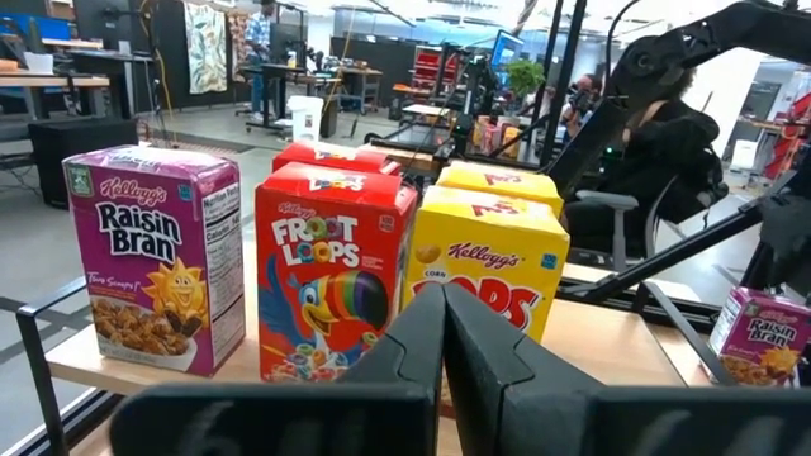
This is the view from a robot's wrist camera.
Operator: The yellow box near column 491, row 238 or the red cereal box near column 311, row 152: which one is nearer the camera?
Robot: The nearer one is the yellow box.
